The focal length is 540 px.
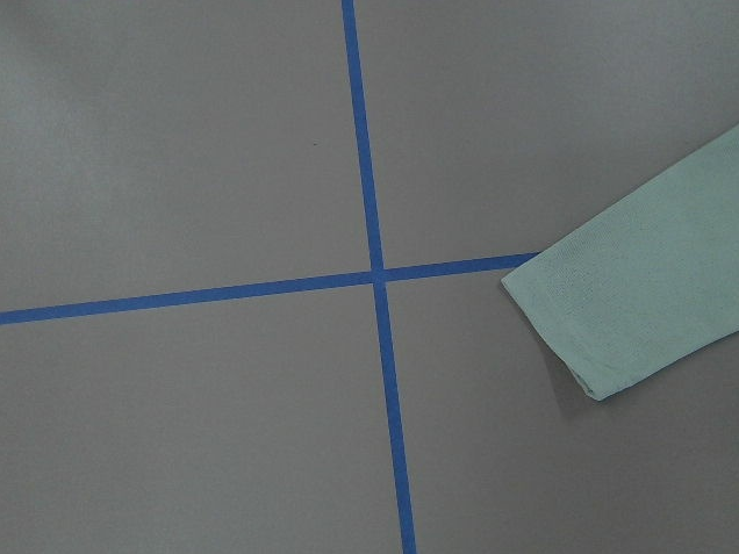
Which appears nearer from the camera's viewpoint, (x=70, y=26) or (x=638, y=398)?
(x=638, y=398)

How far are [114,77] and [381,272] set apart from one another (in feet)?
0.91

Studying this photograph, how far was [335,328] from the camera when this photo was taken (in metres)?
0.42

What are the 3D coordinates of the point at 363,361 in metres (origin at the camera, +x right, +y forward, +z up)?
(-0.005, 0.415, -0.065)

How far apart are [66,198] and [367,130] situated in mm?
251

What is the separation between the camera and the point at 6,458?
0.41 meters

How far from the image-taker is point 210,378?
417 mm

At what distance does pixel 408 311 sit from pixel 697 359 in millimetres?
221

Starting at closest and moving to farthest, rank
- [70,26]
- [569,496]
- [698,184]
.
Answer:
1. [569,496]
2. [698,184]
3. [70,26]

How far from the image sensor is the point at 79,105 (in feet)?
1.48

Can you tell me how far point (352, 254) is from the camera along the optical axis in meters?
0.43

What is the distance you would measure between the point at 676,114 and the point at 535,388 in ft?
0.82

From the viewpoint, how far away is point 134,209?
0.44 metres

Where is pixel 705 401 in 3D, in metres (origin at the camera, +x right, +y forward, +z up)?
(0.252, 0.403, -0.093)

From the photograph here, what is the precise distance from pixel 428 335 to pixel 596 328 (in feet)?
0.42

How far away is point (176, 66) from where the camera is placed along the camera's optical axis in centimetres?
45.2

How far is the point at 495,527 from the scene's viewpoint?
0.40 meters

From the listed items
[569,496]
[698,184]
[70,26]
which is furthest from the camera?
[70,26]

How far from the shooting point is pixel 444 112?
440 mm

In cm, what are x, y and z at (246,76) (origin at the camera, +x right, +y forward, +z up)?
(-10.2, 44.9, 16.7)

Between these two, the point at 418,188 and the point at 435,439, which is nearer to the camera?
the point at 435,439

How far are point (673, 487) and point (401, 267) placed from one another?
0.26 m
